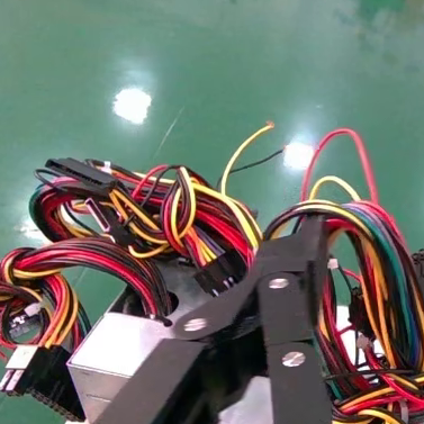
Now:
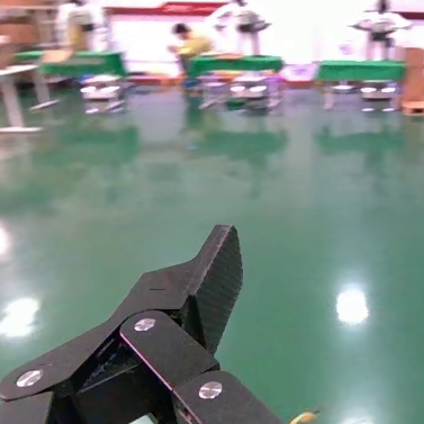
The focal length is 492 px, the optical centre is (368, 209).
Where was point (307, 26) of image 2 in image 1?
out of view
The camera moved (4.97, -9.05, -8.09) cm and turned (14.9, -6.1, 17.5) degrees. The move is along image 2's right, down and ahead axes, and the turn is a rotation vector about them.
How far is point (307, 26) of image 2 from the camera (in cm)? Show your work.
In image 1: out of view, so can't triangulate
Depth by eye ≈ 508.4 cm
